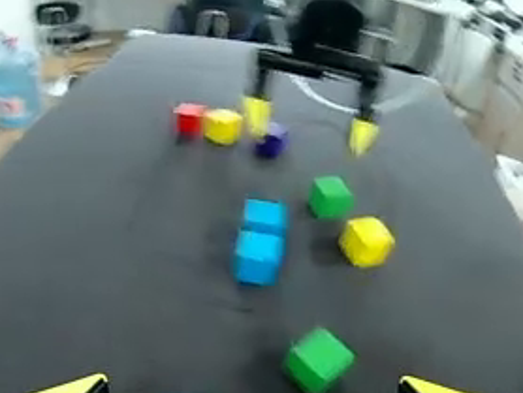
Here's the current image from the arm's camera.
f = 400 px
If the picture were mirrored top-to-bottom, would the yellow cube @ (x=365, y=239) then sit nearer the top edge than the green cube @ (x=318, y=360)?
no
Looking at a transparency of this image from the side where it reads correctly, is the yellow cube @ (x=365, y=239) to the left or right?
right
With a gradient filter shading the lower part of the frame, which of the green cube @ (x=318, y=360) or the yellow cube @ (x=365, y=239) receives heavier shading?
the green cube
